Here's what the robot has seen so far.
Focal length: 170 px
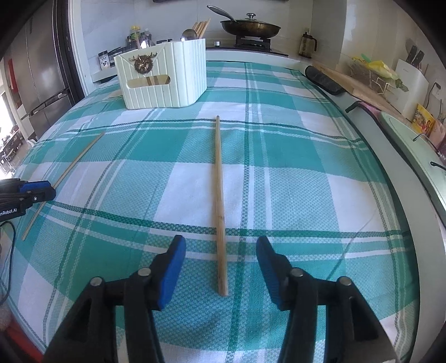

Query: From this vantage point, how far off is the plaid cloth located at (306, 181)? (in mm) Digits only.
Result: 171
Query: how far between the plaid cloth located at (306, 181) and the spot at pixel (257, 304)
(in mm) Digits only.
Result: 133
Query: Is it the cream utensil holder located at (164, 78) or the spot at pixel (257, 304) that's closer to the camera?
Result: spot at pixel (257, 304)
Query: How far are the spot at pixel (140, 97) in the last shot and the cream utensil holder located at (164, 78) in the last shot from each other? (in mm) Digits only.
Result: 69
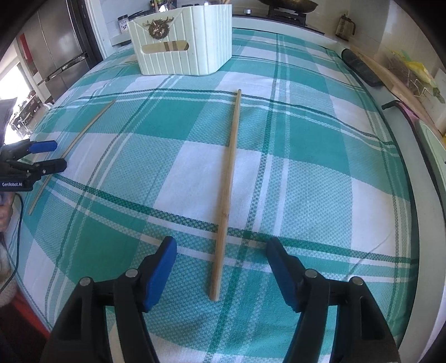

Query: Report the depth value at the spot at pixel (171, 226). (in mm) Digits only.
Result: 129
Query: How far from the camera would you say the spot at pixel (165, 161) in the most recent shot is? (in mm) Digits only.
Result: 155
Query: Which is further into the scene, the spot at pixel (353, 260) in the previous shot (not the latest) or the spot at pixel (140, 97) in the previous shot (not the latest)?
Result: spot at pixel (140, 97) in the previous shot (not the latest)
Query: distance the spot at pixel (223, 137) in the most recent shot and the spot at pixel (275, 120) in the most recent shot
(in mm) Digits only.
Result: 67
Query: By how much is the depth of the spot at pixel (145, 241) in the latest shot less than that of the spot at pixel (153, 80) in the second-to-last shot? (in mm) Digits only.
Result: 112
